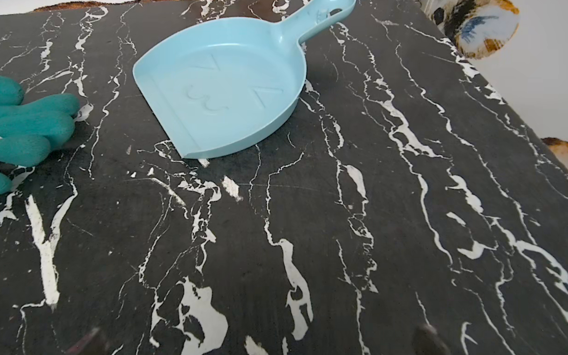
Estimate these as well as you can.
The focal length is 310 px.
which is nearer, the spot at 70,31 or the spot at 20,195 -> spot at 20,195
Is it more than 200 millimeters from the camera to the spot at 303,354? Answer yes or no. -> no
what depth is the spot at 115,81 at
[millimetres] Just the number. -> 275
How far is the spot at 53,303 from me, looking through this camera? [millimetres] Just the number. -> 165
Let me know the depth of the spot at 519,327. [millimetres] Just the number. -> 172
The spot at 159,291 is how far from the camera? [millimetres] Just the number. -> 172
